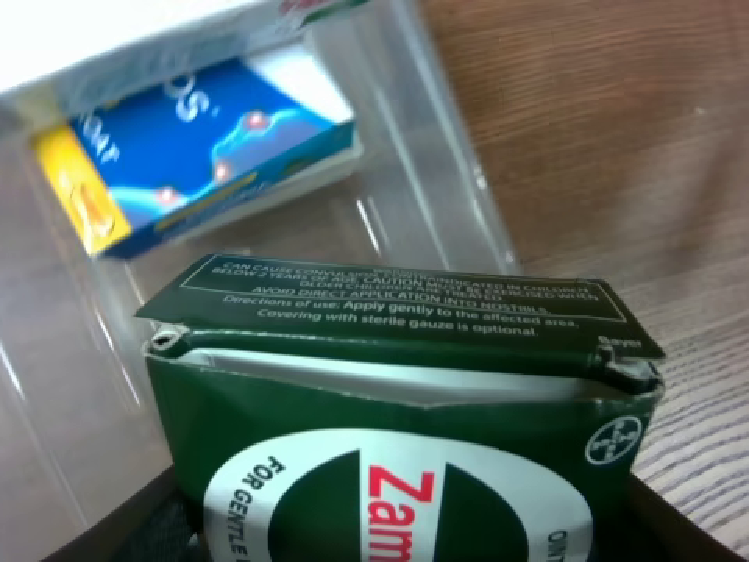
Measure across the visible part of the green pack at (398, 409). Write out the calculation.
Actual size ≈ 6.2 cm
Endpoints: (159, 409), (653, 409)
Apparent size = 653 - 159 = 494 px
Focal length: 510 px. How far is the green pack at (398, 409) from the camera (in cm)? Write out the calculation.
Distance from the camera = focal length × actual size / apparent size = 510 × 6.2 / 494 = 6.4 cm
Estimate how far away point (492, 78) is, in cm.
23.6
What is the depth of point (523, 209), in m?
0.237
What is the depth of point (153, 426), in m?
0.198
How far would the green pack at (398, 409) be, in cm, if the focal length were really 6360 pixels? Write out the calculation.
Distance from the camera = focal length × actual size / apparent size = 6360 × 6.2 / 494 = 79.8 cm
